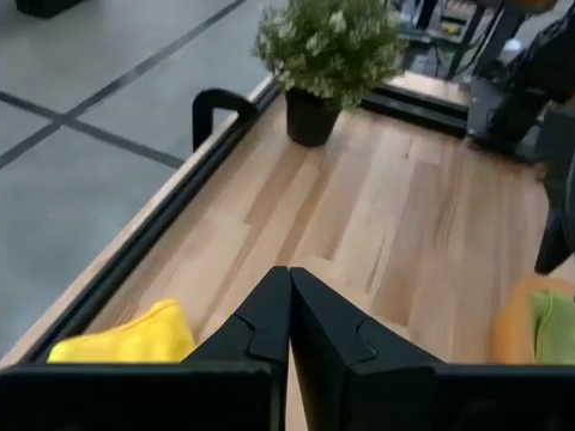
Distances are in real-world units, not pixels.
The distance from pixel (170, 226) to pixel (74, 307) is 5.2 in.
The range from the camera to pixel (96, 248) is 54.0 in.
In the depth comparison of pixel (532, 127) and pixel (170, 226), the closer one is pixel (170, 226).
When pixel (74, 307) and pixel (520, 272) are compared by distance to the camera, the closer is pixel (74, 307).
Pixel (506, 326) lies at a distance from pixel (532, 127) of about 15.2 in.
